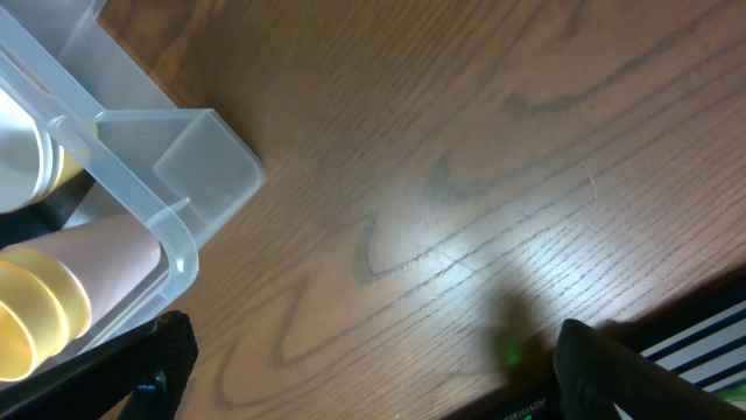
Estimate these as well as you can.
the container near x=169, y=161 left or right of hand:
left
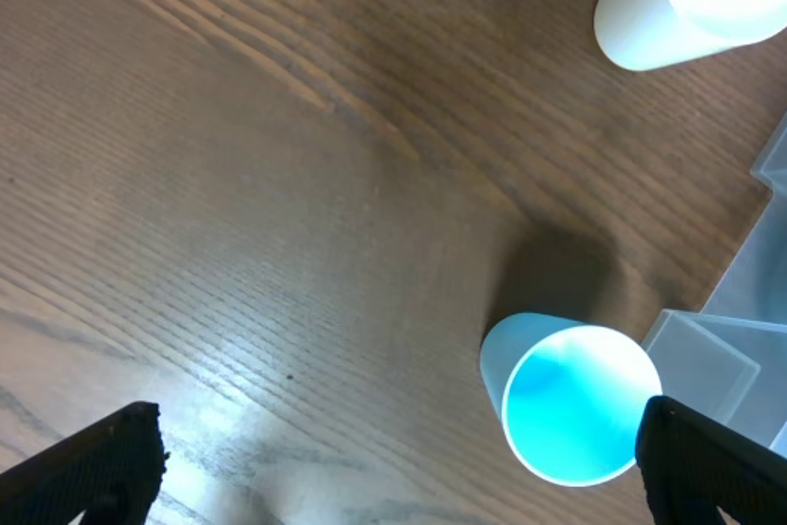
the cup near x=674, y=17 left or right of hand:
right
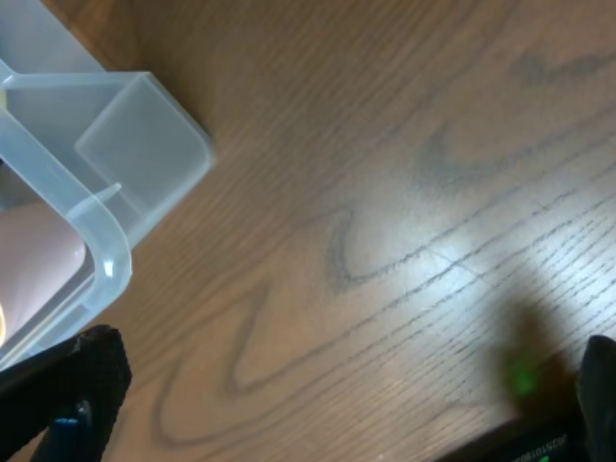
the container near x=98, y=142 left or right of hand:
left
